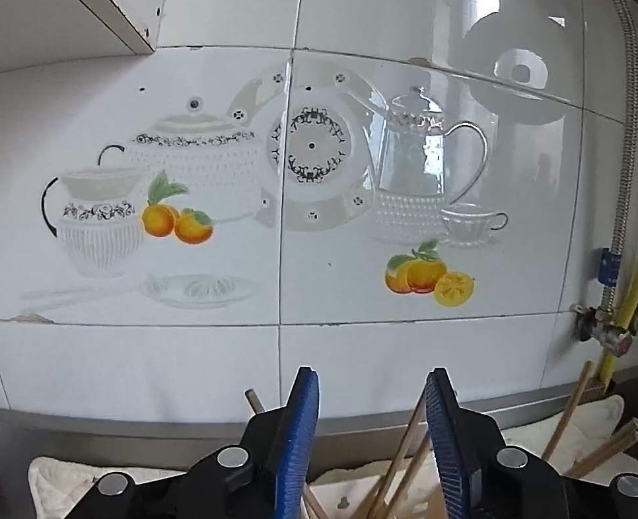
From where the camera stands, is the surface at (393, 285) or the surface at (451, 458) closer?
The surface at (451, 458).
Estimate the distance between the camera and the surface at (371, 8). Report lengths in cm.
32.2 centimetres.
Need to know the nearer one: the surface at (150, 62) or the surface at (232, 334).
The surface at (150, 62).
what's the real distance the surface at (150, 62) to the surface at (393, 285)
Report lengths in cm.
30.8 centimetres.
